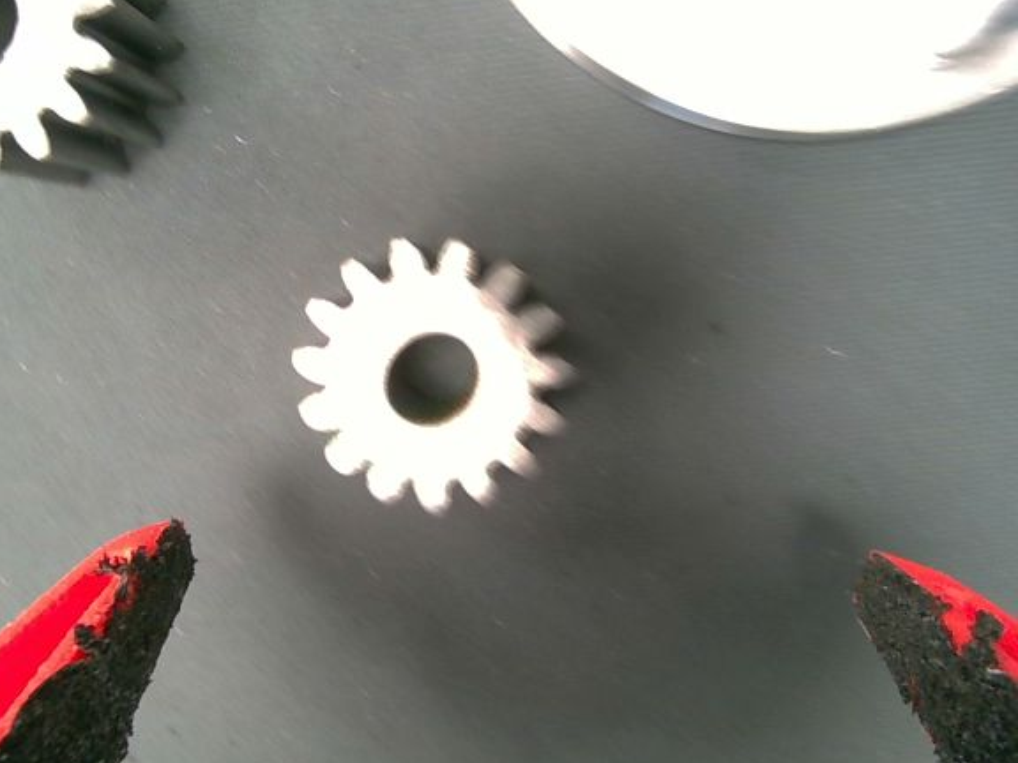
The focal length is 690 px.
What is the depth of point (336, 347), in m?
0.107
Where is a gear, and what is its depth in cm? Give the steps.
Position in the image: (426, 454)
Edges: (315, 299), (525, 433)
Apparent span = √((525 − 315)² + (433 − 299)²) = 249 px
Physical span ≈ 3.9 cm
Distance = focal length × physical span / apparent span = 690 × 3.9 / 249 = 10.8 cm
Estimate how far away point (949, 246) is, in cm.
12.2
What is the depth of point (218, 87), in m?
0.119
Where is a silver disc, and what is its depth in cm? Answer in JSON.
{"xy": [741, 48], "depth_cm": 11.1}
